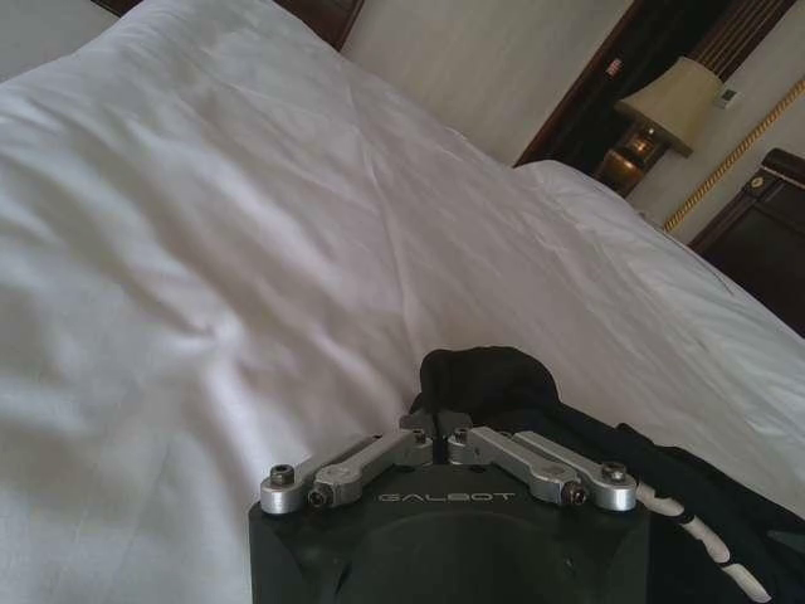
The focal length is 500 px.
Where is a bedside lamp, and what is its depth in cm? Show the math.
Position in the image: (669, 110)
Endpoints: (634, 93), (672, 148)
Size in the image = √((672 − 634)² + (148 − 93)²) = 67 px
True size ≈ 32.3 cm
Depth = focal length × true size / size in the image = 500 × 32.3 / 67 = 241.0 cm
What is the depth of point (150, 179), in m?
0.316
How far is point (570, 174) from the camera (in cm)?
161.8
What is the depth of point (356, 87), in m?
0.969
